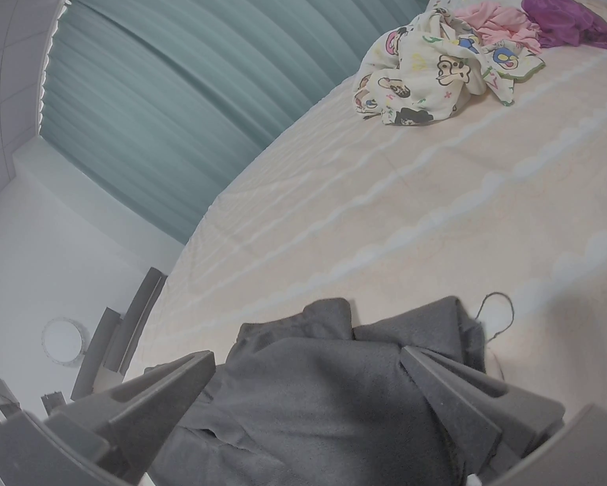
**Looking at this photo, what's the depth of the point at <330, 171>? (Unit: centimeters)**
30.4cm

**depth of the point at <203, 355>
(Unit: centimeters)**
7.9cm

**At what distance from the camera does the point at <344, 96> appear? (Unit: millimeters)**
587mm

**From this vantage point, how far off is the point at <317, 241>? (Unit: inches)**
8.7in

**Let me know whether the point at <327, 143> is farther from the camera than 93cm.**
no

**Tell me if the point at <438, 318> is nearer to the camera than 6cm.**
no

